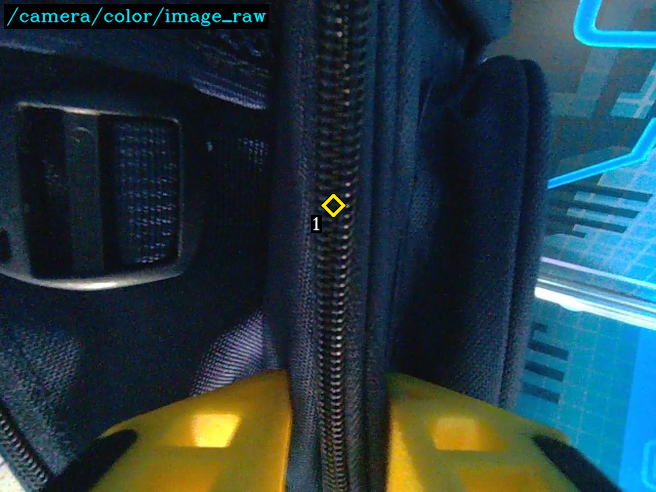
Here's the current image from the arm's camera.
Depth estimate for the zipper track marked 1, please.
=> Looks like 7.3cm.
